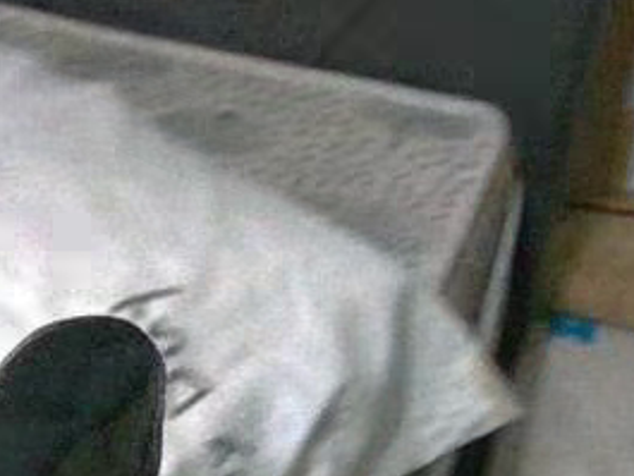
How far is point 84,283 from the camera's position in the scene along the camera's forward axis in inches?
18.15

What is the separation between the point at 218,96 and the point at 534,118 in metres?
0.292

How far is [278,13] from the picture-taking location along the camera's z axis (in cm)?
94.3

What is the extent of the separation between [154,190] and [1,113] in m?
0.103

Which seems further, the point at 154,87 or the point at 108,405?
the point at 154,87

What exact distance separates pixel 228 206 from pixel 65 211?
8.5 centimetres

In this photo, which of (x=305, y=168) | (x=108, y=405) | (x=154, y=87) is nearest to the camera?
(x=108, y=405)

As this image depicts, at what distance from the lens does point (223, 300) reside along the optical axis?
18.95 inches

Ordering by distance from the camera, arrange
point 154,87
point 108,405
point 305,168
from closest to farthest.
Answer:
1. point 108,405
2. point 305,168
3. point 154,87

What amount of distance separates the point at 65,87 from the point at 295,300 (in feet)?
0.742

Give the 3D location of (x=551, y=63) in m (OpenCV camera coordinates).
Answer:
(0.210, -0.156, 0.876)

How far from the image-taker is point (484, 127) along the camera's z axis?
2.905ft

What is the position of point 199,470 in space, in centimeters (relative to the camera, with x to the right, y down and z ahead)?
(-5.2, 10.3, 43.3)

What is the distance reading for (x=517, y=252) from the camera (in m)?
1.000

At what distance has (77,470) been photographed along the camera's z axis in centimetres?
7.7

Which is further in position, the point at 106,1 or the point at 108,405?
the point at 106,1

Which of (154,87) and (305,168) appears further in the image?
(154,87)

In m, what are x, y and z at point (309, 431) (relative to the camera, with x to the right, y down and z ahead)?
(-0.004, 0.095, 0.471)

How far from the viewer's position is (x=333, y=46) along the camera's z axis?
0.941 meters

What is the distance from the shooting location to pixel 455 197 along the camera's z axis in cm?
80.5

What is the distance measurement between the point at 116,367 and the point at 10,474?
0.94 inches

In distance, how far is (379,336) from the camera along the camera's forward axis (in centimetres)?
51.3
